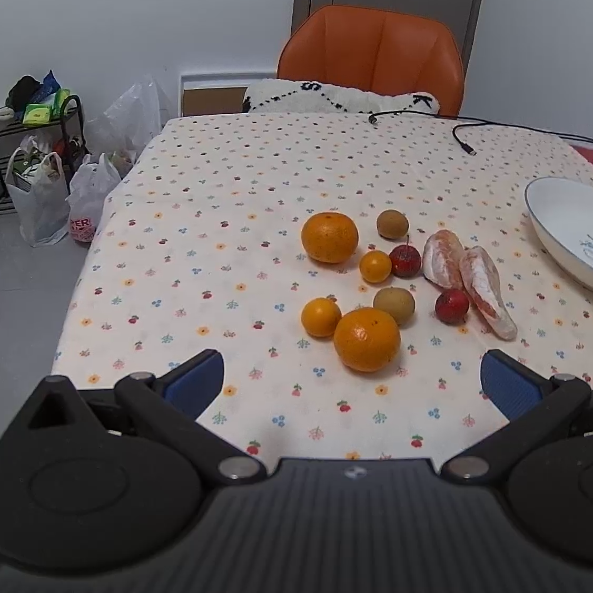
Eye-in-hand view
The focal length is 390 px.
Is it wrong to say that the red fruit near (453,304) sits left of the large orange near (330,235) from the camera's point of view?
yes
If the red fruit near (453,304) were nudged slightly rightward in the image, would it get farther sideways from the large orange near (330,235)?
yes
